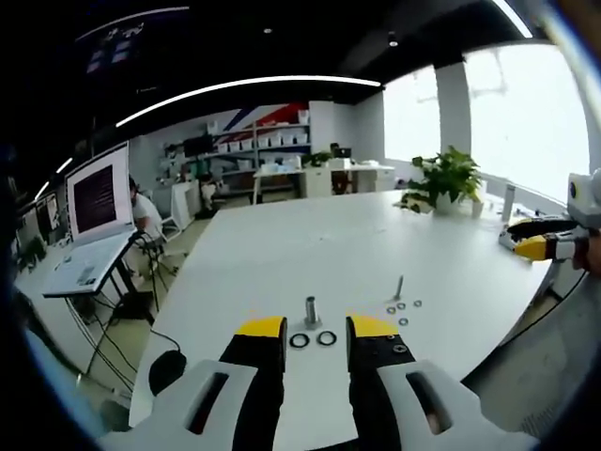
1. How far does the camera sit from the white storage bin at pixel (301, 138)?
192.1 inches.
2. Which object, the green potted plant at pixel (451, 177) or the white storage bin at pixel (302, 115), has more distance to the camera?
The white storage bin.
